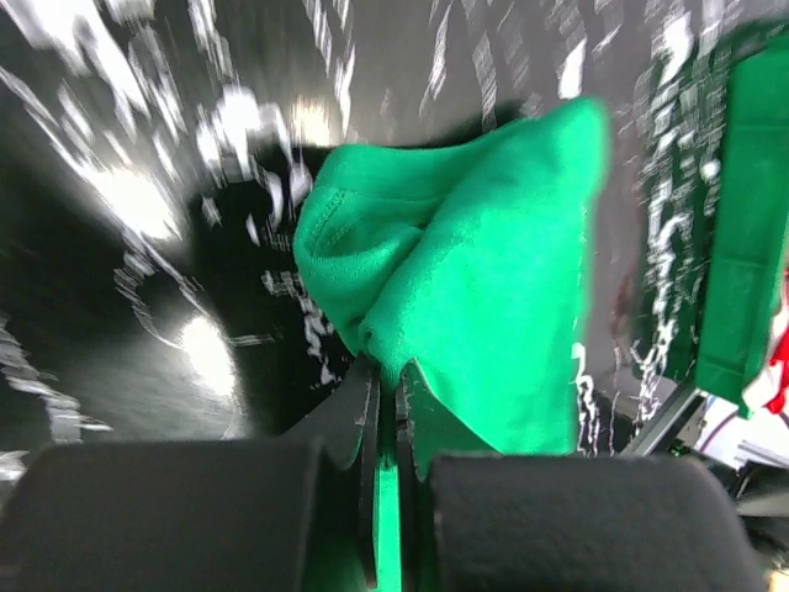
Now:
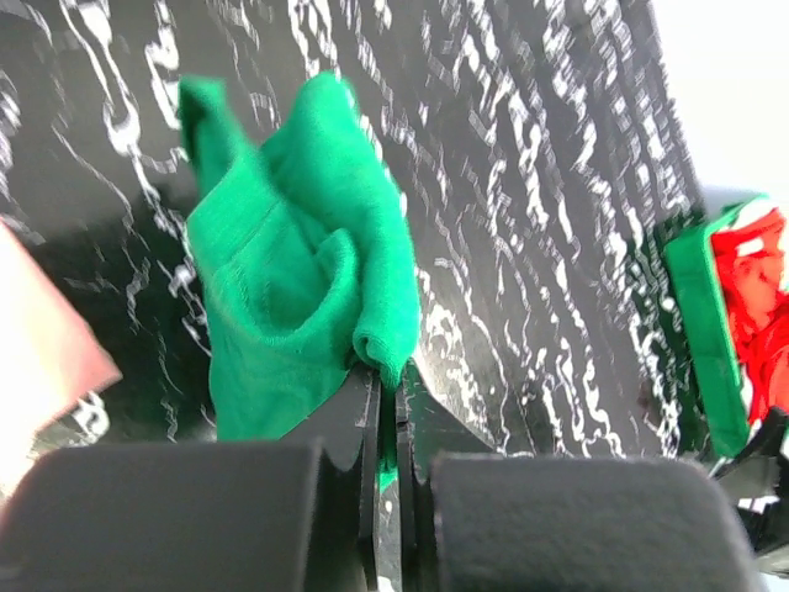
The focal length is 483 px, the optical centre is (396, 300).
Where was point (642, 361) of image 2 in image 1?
[653, 261]
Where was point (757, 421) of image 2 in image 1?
[779, 363]
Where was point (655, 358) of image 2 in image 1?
[670, 256]
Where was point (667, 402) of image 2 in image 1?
[665, 322]
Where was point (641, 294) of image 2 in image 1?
[683, 146]
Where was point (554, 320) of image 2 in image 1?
hidden
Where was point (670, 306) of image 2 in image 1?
[711, 172]
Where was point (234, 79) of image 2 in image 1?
out of view
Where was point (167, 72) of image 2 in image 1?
out of view
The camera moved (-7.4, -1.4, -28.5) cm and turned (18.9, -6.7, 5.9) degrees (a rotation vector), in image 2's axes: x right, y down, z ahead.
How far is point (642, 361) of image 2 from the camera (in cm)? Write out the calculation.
In image 1: (653, 261)
Lens distortion: small
Corrected for the turn = (653, 261) rotated by (-18.9, 6.7, -5.9) degrees = (740, 393)
Disparity in x = 740 - 642 = 98 px
Pixels from centre = 740 - 396 = 344 px
Depth = (focal length · move right - pixels from centre · move ahead) / disparity = (483 · (-7.4) - 344 · (-28.5)) / 98 = (-3574.2 - (-9804)) / 98 = 6229.8 / 98 = 63.6 cm
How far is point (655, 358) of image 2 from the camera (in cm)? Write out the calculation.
In image 1: (670, 256)
Lens distortion: small
Corrected for the turn = (670, 256) rotated by (-18.9, 6.7, -5.9) degrees = (758, 386)
Disparity in x = 758 - 655 = 103 px
Pixels from centre = 758 - 396 = 362 px
Depth = (focal length · move right - pixels from centre · move ahead) / disparity = (483 · (-7.4) - 362 · (-28.5)) / 103 = (-3574.2 - (-10317)) / 103 = 6742.8 / 103 = 65.5 cm
